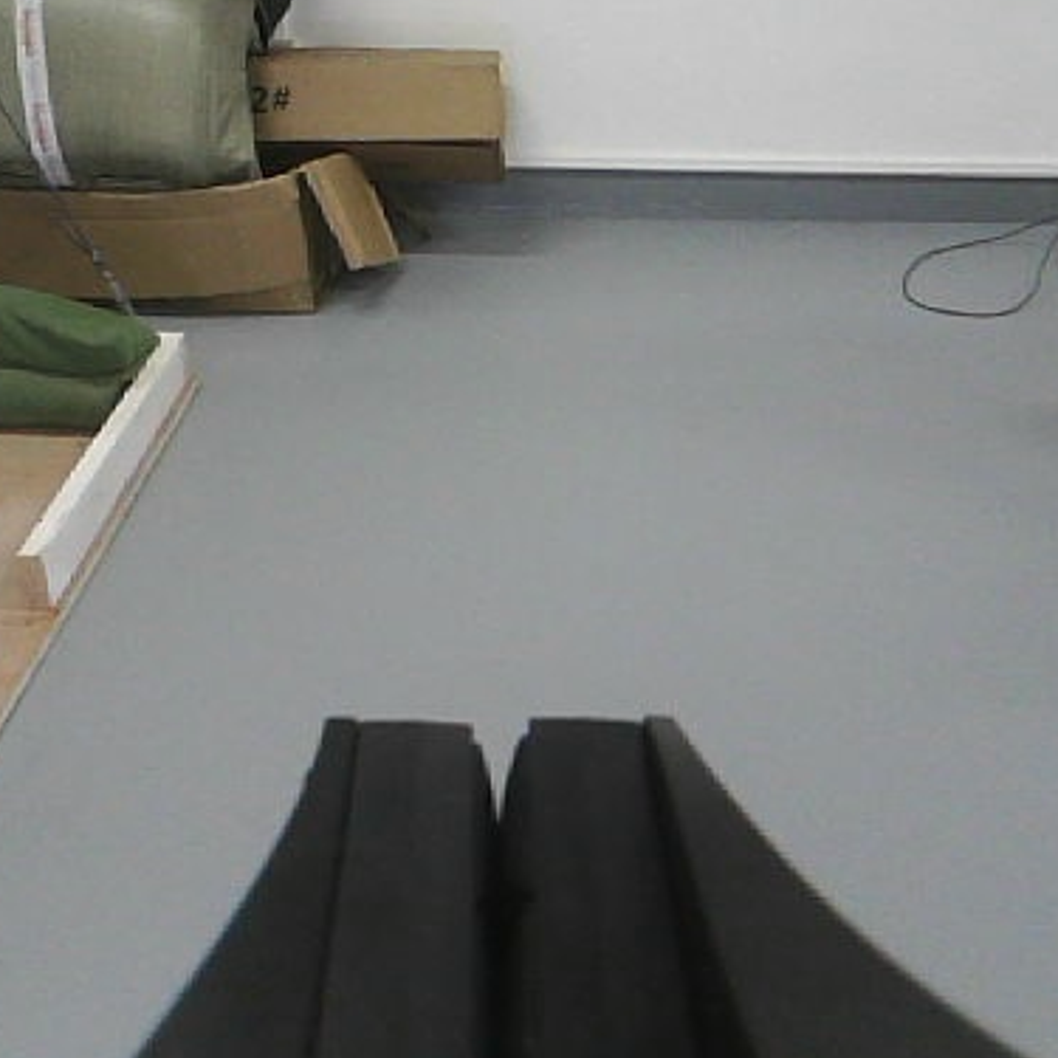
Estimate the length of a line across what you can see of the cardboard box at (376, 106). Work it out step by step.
Real size ~ 24.4 cm
Opposite edges: (376, 49), (376, 179)
Size in the image = 179 - 49 = 130 px
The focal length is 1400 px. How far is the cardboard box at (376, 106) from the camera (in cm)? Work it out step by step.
Distance = focal length * real size / size in the image = 1400 * 24.4 / 130 = 262.8 cm
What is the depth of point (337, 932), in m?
0.102
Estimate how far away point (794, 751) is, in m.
1.491
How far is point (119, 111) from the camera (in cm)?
233.5
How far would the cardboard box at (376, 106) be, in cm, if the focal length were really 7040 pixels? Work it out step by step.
Distance = focal length * real size / size in the image = 7040 * 24.4 / 130 = 1321.4 cm
